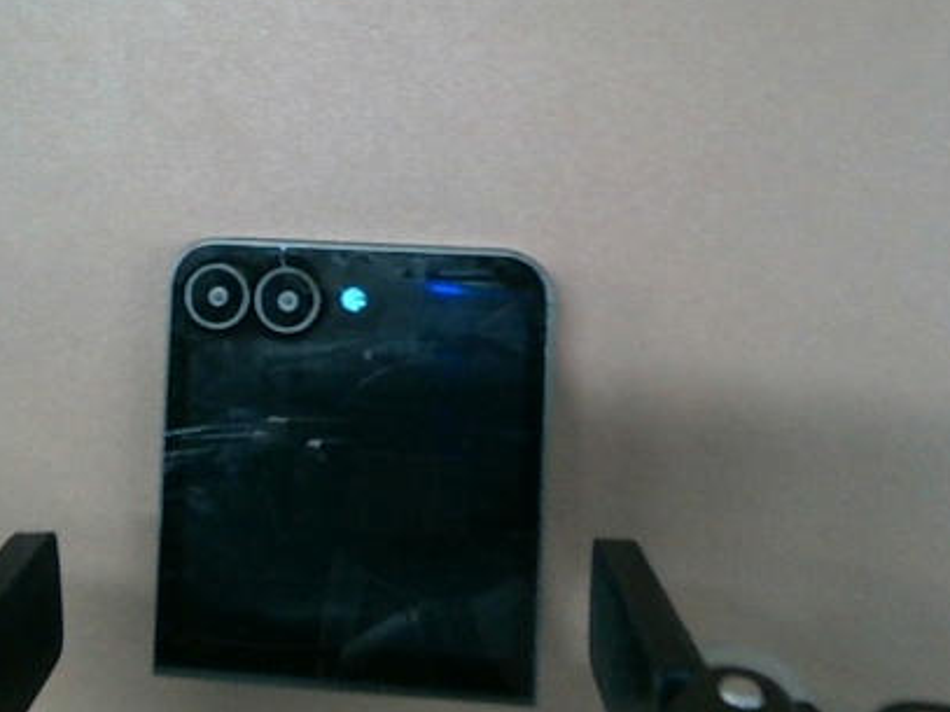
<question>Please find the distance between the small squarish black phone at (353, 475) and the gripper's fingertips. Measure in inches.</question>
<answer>Roughly 0.6in.</answer>
